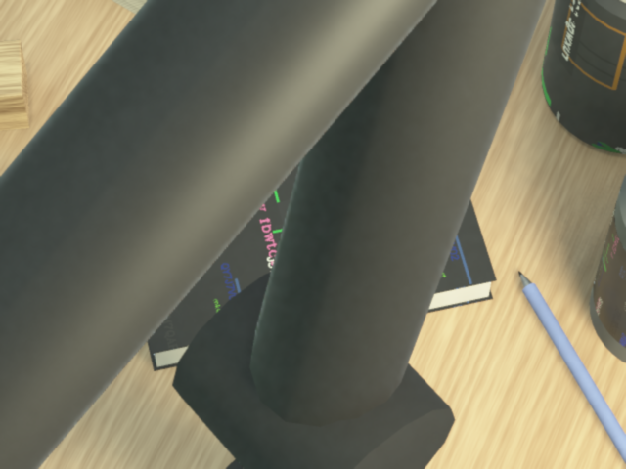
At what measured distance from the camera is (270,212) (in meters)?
1.041

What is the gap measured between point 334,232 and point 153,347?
0.329m

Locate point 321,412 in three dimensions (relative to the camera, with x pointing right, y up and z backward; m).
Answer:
(0.003, -0.066, -0.773)

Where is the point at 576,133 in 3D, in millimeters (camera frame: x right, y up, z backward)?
(135, 52, -1078)

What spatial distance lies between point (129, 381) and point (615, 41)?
28.5 cm

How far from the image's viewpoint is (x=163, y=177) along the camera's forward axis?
533 millimetres

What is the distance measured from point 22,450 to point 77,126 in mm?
87

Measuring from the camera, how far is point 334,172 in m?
0.672

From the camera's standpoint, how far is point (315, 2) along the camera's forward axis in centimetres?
52.7

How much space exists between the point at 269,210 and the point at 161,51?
510mm

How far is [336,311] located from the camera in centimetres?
72.2

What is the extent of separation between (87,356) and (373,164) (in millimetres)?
146

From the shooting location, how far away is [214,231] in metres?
0.546

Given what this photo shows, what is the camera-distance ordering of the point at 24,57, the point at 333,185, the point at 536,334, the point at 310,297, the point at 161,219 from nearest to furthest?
the point at 161,219 → the point at 333,185 → the point at 310,297 → the point at 536,334 → the point at 24,57

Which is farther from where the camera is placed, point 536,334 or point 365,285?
point 536,334

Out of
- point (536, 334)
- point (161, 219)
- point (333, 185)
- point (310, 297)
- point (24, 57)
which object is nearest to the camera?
point (161, 219)

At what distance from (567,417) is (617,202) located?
4.71 inches

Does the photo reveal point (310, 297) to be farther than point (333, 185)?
Yes

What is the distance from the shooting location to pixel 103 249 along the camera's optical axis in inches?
21.07

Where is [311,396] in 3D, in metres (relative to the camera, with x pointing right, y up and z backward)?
(-0.001, -0.059, -0.767)

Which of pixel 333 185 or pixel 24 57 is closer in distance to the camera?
pixel 333 185

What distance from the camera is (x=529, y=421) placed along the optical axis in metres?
1.011

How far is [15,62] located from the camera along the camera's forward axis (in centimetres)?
106.6
